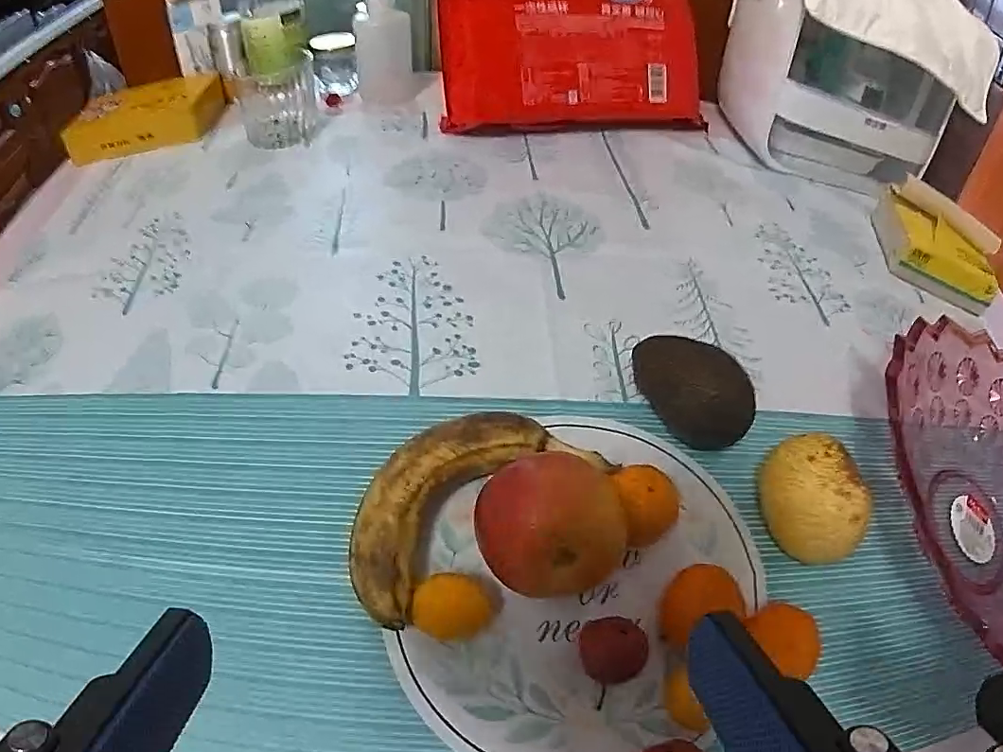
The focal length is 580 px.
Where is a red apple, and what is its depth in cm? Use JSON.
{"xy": [548, 517], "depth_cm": 24.3}
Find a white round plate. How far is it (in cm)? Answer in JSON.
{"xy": [511, 701], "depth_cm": 25.2}
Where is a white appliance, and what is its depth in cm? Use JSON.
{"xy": [832, 107], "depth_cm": 40.5}
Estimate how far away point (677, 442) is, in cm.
32.6
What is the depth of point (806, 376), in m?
0.354
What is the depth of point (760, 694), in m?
0.079
